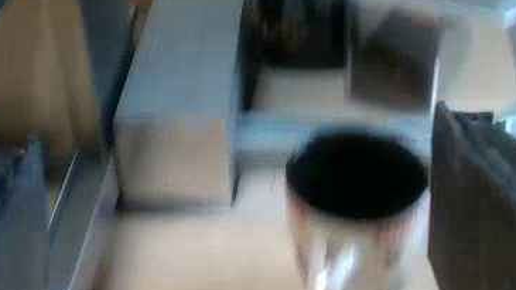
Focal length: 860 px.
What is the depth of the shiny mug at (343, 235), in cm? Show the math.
Physical span ≈ 6.5 cm
Opposite edges: (291, 235), (407, 235)
Span in pixels = 407 − 291 = 116 px
Distance from the camera = focal length × physical span / span in pixels = 860 × 6.5 / 116 = 48.2 cm
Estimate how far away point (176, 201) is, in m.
0.614
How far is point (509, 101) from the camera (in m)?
0.692
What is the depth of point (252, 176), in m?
0.641
